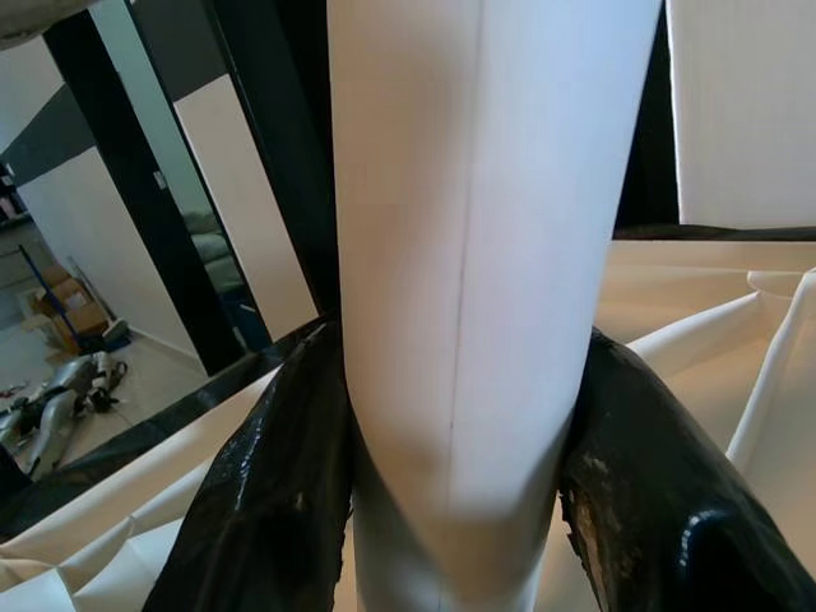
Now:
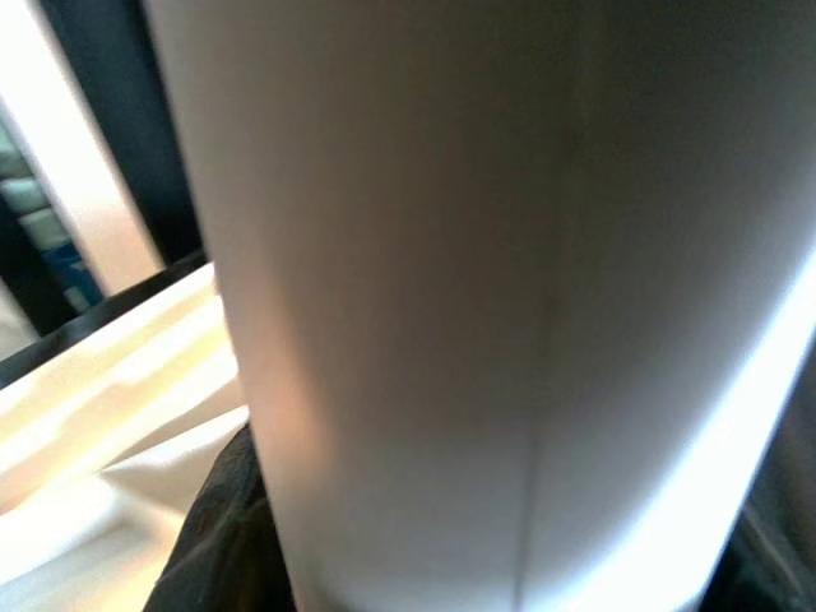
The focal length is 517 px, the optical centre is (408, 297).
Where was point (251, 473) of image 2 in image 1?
on the gripper
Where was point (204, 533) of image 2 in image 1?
on the gripper
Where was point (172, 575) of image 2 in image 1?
on the gripper
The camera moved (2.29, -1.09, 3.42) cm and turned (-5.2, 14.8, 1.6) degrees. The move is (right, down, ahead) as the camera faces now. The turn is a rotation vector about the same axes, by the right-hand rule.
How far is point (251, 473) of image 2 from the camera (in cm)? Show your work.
Same point in image 1: it moves with the camera, so can't triangulate
Estimated depth ≈ 6.8 cm
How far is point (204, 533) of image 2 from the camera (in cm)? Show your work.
Same point in image 1: it moves with the camera, so can't triangulate
Estimated depth ≈ 6.2 cm
